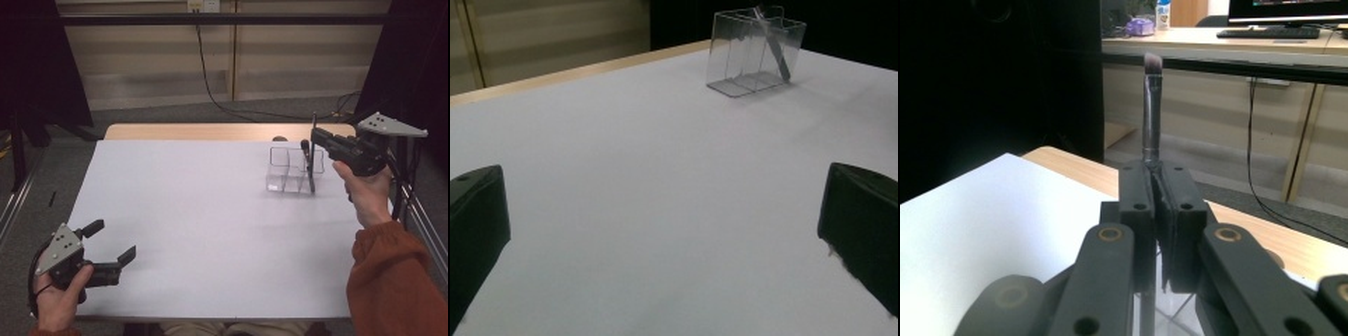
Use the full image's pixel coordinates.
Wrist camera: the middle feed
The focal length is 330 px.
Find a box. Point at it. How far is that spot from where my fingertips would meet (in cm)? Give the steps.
Where the fingertips would meet: pixel (661, 174), depth ≈ 11.2 cm
Box: pixel (743, 53), depth ≈ 41.3 cm
Ahead = object depth − fingertip depth = 41.3 − 11.2 = 30.1 cm
Right of the fingertips ≈ 13.3 cm
Down from the fingertips ≈ -13.4 cm
Straight-line distance = √(ahead² + right² + down²) = √(30.1² + 13.3² + (-13.4)²) = 35.5 cm
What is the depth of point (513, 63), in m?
1.539
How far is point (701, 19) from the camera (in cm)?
150.1
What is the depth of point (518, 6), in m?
1.448
